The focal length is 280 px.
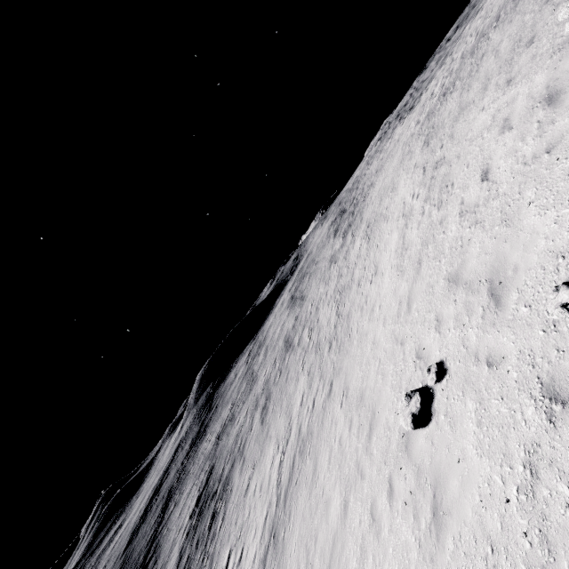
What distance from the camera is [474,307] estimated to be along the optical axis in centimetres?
610

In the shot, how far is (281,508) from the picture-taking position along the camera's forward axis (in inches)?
637

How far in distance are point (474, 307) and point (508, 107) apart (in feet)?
19.7

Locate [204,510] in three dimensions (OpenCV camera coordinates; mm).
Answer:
(-9448, 26568, 33406)

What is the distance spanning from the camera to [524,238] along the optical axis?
530 centimetres

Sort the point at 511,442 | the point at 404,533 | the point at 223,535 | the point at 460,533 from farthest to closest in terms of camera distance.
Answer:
1. the point at 223,535
2. the point at 404,533
3. the point at 460,533
4. the point at 511,442

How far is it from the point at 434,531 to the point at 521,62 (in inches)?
471

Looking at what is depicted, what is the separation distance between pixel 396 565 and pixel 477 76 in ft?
54.9

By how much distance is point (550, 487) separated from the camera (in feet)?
11.3

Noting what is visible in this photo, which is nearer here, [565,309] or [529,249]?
[565,309]

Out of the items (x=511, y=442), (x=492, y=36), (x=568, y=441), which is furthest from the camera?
(x=492, y=36)

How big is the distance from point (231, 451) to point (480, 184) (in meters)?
38.1

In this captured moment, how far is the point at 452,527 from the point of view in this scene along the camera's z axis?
188 inches

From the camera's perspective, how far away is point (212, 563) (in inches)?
960

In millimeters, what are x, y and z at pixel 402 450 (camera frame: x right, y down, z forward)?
(2932, 4127, 7082)

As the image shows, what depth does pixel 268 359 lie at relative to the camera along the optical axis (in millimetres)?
42406

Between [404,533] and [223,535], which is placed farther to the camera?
[223,535]

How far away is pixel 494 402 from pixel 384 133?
7678 centimetres

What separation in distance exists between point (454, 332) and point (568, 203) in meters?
3.17

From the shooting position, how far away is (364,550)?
24.1 ft

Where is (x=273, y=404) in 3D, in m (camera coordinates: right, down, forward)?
(-1.11, 11.98, 28.50)

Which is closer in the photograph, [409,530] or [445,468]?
[445,468]

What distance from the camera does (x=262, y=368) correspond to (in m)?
42.8
